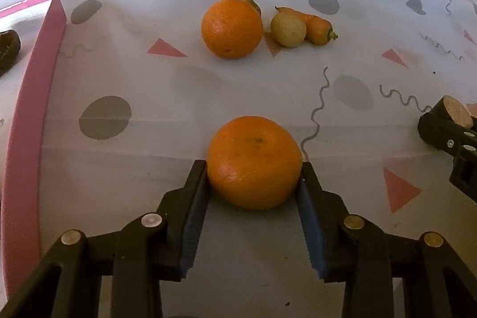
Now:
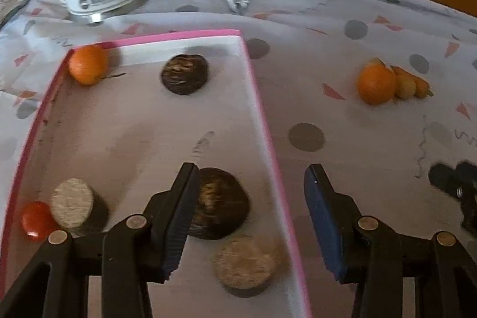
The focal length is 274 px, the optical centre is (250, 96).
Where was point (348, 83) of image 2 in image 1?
[197, 34]
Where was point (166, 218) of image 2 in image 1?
on the gripper
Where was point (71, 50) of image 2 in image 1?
out of view
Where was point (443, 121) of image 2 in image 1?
[359, 74]
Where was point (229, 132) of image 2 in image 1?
hidden
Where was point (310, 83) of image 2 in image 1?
[136, 41]
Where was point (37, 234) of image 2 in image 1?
out of view
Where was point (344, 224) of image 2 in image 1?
on the gripper
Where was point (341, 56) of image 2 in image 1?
[196, 3]
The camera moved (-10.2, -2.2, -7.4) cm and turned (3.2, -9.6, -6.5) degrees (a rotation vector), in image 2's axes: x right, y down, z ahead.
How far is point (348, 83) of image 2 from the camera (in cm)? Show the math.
Same point in image 1: (197, 34)
Lens distortion: too large to triangulate
Depth by eye ≈ 26.9 cm
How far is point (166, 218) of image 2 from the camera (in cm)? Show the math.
Same point in image 1: it moves with the camera, so can't triangulate
Depth by eye ≈ 7.9 cm
